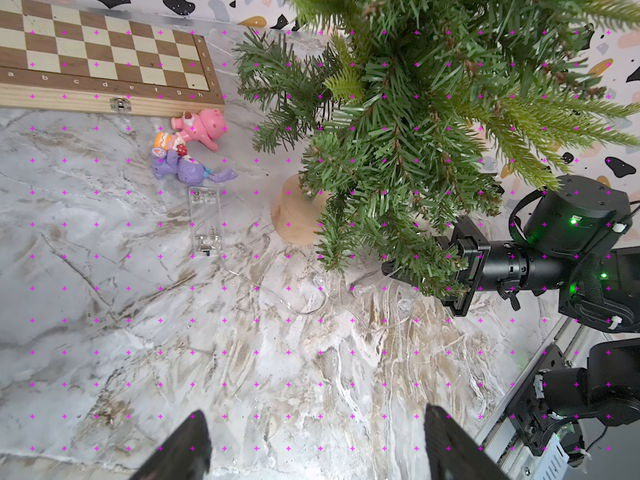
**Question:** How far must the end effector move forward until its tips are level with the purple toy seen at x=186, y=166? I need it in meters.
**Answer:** 0.280 m.

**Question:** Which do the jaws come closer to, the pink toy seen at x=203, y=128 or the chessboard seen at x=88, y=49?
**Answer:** The pink toy.

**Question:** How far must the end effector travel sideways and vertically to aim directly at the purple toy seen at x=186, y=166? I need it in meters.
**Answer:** Left 0.152 m; up 0.024 m.

